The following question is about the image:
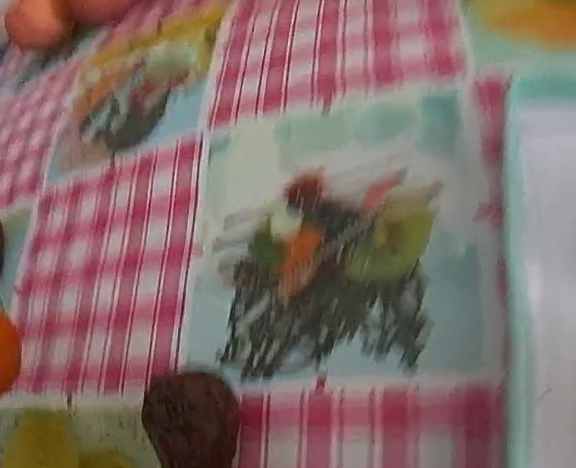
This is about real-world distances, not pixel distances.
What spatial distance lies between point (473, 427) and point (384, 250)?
2.69 inches

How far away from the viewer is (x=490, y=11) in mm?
206

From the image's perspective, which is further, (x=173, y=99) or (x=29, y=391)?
(x=173, y=99)

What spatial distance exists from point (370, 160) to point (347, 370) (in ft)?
0.267

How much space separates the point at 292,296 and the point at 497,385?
7.8cm

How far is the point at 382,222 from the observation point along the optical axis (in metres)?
0.182

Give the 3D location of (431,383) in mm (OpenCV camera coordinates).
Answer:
(45, 45, 148)

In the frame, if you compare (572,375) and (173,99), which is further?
(173,99)

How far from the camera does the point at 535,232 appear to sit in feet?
0.500

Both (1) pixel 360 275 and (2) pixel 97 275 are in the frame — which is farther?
(2) pixel 97 275

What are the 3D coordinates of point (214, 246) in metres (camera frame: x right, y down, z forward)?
(-0.030, 0.005, 0.209)

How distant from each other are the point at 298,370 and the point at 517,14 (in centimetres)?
18.0

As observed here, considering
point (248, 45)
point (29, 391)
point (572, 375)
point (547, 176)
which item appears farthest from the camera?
point (248, 45)

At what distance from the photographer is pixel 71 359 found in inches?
8.50

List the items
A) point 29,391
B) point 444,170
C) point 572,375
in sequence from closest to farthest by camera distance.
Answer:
point 572,375, point 444,170, point 29,391

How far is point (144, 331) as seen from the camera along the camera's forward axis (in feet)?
0.671

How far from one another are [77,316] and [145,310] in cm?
4.3

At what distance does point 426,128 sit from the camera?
0.191 m

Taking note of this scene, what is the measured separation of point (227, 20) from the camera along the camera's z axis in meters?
0.282

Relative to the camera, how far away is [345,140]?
20.3 centimetres

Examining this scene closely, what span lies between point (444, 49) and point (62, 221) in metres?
0.207

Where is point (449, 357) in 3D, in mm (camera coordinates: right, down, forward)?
(50, 37, 150)

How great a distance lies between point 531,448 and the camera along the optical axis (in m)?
0.124
